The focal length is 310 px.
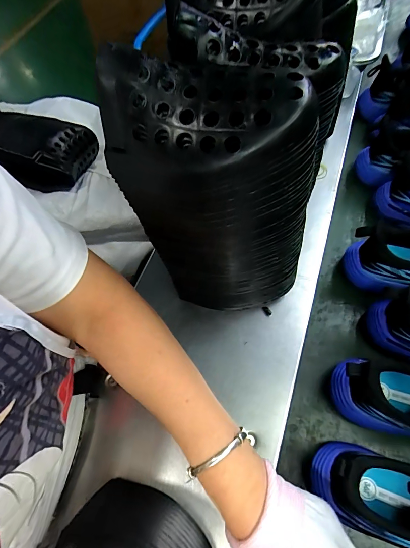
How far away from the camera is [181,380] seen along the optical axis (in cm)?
26.3

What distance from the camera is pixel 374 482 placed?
0.306m

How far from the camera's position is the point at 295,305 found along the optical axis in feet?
1.351

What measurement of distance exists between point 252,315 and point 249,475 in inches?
7.80

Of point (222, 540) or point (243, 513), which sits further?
point (222, 540)

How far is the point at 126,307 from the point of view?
0.891 feet

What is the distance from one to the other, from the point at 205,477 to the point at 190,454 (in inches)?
0.80

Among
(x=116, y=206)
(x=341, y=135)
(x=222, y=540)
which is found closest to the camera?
(x=222, y=540)

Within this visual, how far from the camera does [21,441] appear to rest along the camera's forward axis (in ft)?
0.678

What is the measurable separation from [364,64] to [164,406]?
2.126 feet

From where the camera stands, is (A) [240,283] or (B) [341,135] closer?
(A) [240,283]

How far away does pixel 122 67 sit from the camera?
0.653 feet

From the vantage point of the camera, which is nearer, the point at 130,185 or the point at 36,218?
the point at 36,218

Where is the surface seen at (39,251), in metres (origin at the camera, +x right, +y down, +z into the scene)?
(-0.115, -0.016, 0.212)

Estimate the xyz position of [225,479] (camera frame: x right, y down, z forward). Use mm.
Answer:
(16, 159, 237)

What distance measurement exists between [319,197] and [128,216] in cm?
31.0

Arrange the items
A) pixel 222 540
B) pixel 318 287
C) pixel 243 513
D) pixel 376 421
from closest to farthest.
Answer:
pixel 243 513, pixel 222 540, pixel 376 421, pixel 318 287

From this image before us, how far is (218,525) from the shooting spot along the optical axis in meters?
0.304

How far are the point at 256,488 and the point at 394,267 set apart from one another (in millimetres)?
298

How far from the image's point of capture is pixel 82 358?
369 millimetres

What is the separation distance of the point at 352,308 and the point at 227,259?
22.9 cm

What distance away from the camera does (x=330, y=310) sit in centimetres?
42.7

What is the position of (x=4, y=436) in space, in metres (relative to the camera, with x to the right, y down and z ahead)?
(-0.123, 0.100, 0.188)
